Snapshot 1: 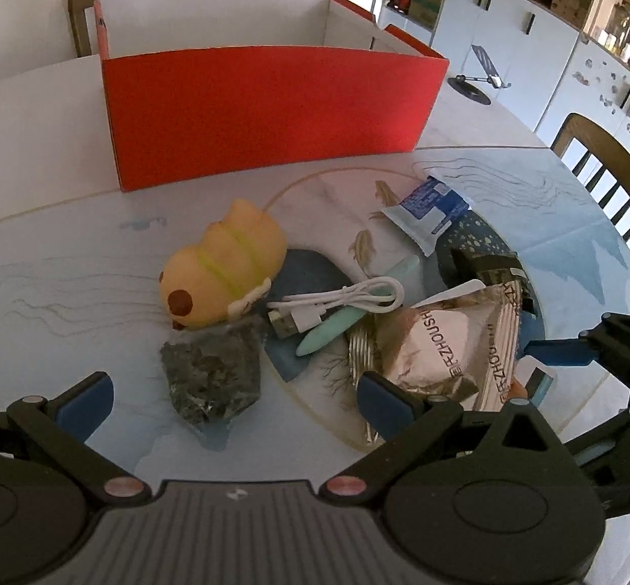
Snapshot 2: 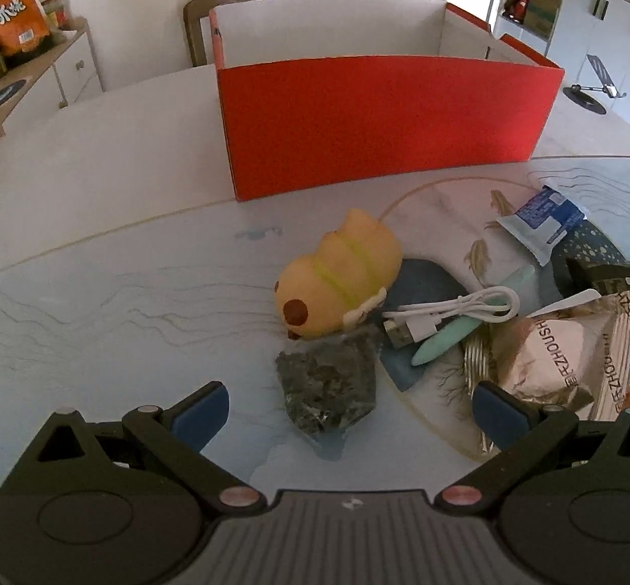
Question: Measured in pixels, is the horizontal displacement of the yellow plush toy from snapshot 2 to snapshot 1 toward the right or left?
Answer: left

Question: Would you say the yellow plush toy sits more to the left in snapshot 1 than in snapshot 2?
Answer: yes

